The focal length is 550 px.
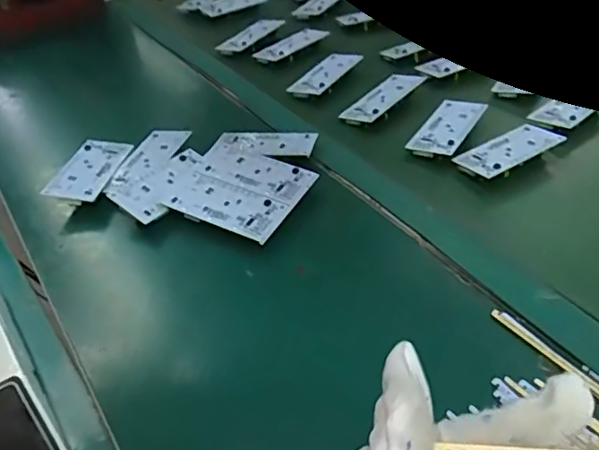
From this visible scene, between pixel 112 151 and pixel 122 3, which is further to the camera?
pixel 122 3

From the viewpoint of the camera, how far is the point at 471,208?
1.757ft

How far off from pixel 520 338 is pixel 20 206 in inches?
41.92

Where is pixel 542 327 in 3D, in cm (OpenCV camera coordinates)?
(18.8, 7.9, 42.0)

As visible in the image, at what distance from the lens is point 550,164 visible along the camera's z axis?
1.919ft

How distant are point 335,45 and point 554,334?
0.558 m

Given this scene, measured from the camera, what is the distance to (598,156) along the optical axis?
0.592 meters

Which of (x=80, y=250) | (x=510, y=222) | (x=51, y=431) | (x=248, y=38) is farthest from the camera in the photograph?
(x=248, y=38)

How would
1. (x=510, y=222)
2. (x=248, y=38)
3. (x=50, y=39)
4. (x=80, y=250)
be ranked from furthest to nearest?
(x=50, y=39), (x=248, y=38), (x=80, y=250), (x=510, y=222)

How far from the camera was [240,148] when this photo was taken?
0.618m

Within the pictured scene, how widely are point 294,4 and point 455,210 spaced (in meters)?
0.604

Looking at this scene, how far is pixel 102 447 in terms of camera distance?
455mm

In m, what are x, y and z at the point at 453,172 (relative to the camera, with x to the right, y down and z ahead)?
(0.163, -0.055, 0.579)

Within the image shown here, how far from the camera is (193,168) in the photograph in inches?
23.39

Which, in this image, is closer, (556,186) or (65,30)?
(556,186)

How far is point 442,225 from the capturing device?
51.9 centimetres

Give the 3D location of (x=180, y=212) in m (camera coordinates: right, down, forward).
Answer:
(-0.118, -0.012, 0.558)

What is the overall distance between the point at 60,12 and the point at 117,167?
1.926 ft

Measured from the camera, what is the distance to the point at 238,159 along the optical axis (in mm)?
601

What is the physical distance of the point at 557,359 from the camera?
0.397m

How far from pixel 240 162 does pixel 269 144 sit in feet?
0.152

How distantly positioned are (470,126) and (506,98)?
0.347ft

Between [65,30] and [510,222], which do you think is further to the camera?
[65,30]
